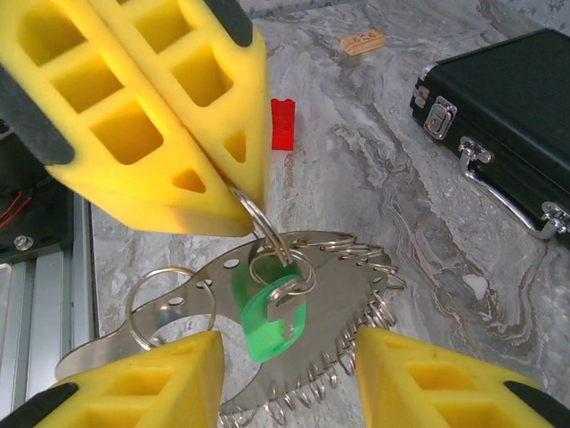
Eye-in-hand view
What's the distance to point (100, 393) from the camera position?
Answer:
62 millimetres
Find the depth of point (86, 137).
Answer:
65 millimetres
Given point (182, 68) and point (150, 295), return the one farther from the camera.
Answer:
Point (150, 295)
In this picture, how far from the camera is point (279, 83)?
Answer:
459 millimetres
